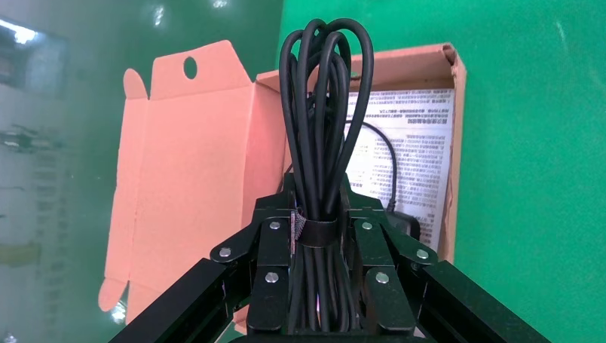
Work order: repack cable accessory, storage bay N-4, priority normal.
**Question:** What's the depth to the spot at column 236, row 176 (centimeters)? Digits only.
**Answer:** 30.5

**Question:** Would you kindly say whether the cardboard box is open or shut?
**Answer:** Open

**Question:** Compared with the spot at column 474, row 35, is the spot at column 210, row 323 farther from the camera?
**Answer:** No.

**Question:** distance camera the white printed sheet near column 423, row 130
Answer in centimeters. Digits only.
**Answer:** 25.4

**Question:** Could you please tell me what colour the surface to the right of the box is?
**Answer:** Green

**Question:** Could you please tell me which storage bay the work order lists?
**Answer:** N-4

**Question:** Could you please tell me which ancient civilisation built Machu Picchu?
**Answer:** Machu Picchu was built by the Inca civilisation.

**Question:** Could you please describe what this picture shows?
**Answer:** A black gripper holds a bundled black cable above an open cardboard box with a printed white sheet inside, on a green surface.

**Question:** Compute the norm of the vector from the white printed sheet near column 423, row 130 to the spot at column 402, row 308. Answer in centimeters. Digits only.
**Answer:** 19.6

